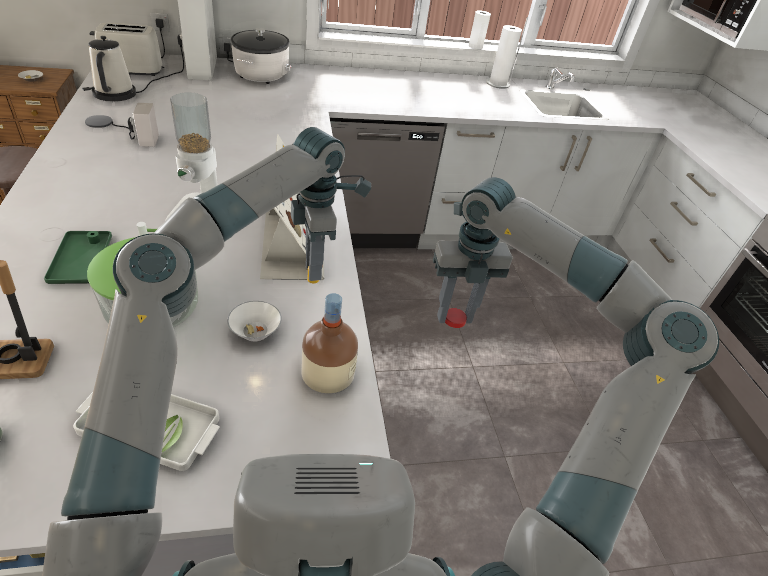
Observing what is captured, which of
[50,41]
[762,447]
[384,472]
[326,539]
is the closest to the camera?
[326,539]

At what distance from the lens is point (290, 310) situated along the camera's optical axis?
4.919 ft

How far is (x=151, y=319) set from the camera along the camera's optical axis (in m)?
0.680

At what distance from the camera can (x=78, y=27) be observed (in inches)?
104.75

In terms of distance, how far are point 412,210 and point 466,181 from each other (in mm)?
342

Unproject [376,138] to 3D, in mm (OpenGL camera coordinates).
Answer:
(-38, 766, -2694)

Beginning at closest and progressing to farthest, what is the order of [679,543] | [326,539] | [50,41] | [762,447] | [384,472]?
[326,539]
[384,472]
[679,543]
[762,447]
[50,41]

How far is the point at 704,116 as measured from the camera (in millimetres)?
3087

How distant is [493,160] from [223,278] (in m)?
1.815

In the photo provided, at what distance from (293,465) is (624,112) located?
3.119 m

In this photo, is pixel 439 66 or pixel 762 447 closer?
pixel 762 447

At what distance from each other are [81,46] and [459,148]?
203.2cm

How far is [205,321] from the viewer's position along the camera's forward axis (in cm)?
143.0

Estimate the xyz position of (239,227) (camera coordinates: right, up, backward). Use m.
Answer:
(-0.221, 0.093, -0.805)

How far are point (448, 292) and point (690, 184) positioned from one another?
7.730 feet

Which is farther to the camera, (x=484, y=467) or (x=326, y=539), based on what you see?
(x=484, y=467)

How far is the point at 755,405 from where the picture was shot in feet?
7.711

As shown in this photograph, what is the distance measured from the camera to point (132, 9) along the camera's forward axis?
8.674ft

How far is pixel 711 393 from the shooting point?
104.81 inches

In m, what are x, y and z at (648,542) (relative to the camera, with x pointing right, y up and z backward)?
(1.034, -0.995, -2.054)

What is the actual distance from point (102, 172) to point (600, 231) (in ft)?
9.175

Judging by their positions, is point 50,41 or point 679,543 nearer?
point 679,543

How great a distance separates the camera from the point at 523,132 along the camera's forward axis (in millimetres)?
2778
